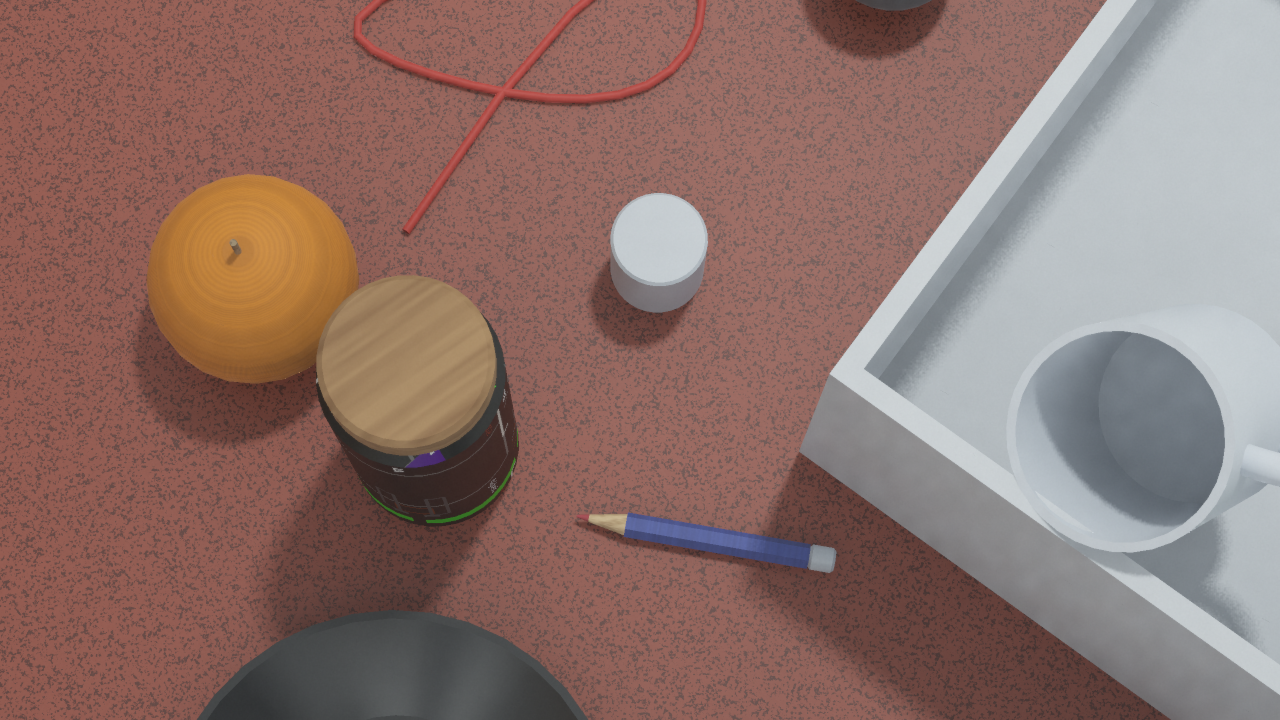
Looking through the camera, the pencil located at <717, 540> is about 32.0 in away.
Looking through the camera, the spot at <899, 563> is about 32.3 in away.
Looking through the camera, the cylinder located at <658, 252> is about 31.8 in away.
Looking through the camera, the jar located at <419, 399> is about 27.4 in away.
Looking through the camera, the spot at <1163, 470> is about 30.6 in away.
Looking through the camera, the spot at <1148, 186> is about 33.6 in away.
The distance from the camera to the spot at <293, 0> comes out to 34.3 in.
The camera is separated from the spot at <1139, 458> by 30.7 in.
